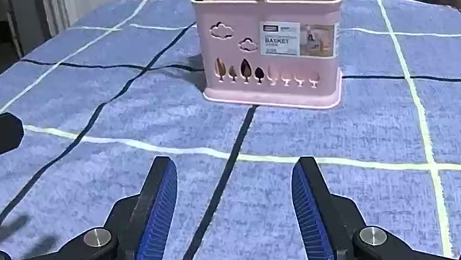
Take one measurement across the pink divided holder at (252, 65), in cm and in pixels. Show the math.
Real size: about 13.8 cm
Edges: (197, 29), (337, 31)
Size in the image = sqrt((337 - 197)^2 + (31 - 29)^2) = 140 px
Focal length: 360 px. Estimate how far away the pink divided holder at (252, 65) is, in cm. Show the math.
Distance = focal length * real size / size in the image = 360 * 13.8 / 140 = 35.5 cm
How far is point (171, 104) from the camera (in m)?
0.384
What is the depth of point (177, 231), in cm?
23.6
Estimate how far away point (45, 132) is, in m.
0.355
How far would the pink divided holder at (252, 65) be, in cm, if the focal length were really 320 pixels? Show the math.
Distance = focal length * real size / size in the image = 320 * 13.8 / 140 = 31.5 cm
